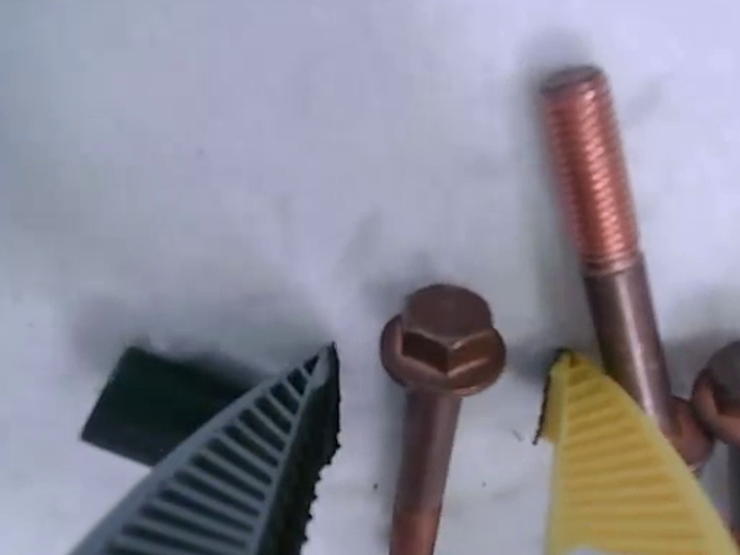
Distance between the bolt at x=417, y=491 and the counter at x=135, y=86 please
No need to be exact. 3 inches.
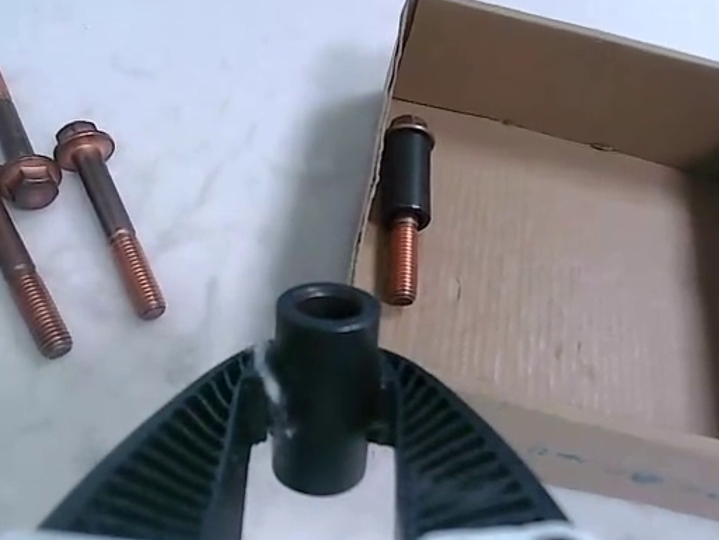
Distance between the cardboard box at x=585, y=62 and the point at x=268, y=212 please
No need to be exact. 5 inches.
